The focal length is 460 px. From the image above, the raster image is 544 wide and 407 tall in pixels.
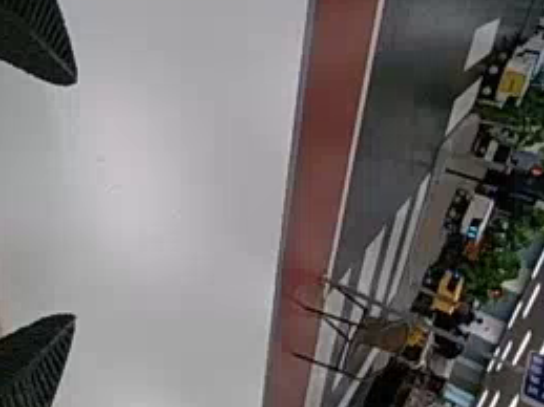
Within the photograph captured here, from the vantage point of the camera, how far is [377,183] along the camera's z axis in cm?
434.7

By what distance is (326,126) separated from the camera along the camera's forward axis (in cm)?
292.4

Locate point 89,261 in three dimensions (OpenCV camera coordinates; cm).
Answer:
(-14.0, 4.4, 34.3)

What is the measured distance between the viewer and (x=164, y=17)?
1.066 ft

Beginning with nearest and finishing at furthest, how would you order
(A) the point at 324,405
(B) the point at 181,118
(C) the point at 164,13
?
(C) the point at 164,13 → (B) the point at 181,118 → (A) the point at 324,405

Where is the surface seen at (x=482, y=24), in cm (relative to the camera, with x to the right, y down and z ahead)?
(281.7, -241.9, 615.9)

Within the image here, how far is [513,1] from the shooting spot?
24.958ft

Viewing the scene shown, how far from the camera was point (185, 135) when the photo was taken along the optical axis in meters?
0.391

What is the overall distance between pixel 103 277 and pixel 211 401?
1.135 feet

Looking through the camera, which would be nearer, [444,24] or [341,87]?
[341,87]

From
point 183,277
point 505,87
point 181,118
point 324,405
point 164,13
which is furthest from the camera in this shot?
point 505,87

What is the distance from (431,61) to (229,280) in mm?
4600

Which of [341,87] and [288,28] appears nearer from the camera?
[288,28]

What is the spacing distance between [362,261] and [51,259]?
4.696 m

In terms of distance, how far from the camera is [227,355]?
627mm

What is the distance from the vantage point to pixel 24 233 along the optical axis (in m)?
0.286

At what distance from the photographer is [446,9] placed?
4428 millimetres

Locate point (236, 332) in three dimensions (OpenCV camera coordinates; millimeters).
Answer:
(-50, 177, 625)

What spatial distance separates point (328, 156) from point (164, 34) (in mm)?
2853

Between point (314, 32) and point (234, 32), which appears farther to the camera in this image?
point (314, 32)

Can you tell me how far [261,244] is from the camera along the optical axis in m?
0.598

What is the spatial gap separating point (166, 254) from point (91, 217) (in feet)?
0.361

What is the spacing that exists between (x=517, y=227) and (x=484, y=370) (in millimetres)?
3261
